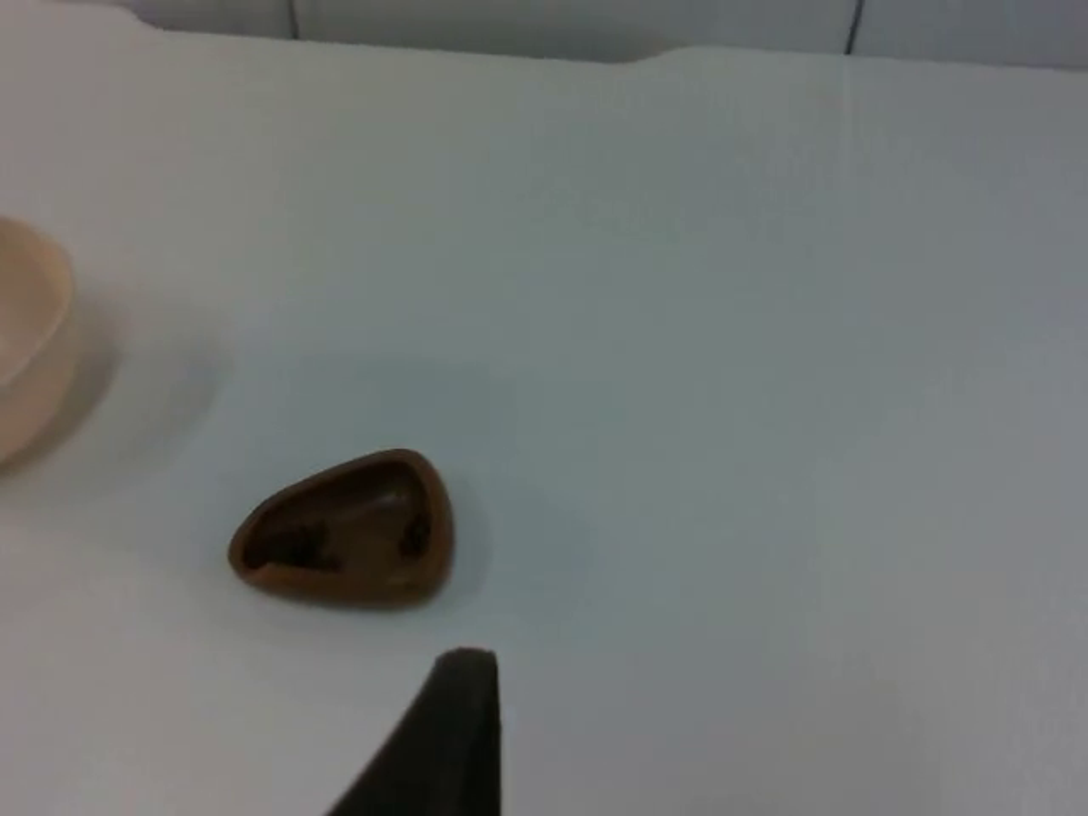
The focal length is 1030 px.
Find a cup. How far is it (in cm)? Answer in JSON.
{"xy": [349, 529], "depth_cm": 46.3}
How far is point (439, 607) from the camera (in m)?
0.44
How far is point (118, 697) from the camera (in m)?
0.42
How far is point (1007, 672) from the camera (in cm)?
42.1
